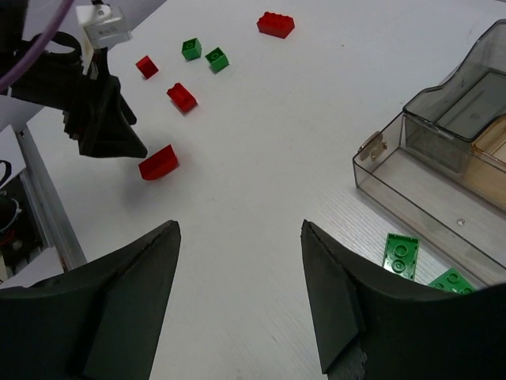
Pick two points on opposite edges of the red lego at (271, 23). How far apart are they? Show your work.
Real span ≈ 6.8 cm
Endpoints: (258, 20), (293, 29)
Span in pixels = √((293 - 258)² + (29 - 20)²) = 36 px
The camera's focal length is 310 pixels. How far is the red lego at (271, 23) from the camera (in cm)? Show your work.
Distance from the camera = focal length × real span / span in pixels = 310 × 6.8 / 36 = 58.6 cm
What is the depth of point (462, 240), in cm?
28.6
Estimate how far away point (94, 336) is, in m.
0.07
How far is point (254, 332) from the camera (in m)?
0.35
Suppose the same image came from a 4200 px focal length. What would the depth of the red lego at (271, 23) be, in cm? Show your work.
Distance from the camera = focal length × real span / span in pixels = 4200 × 6.8 / 36 = 793.3 cm
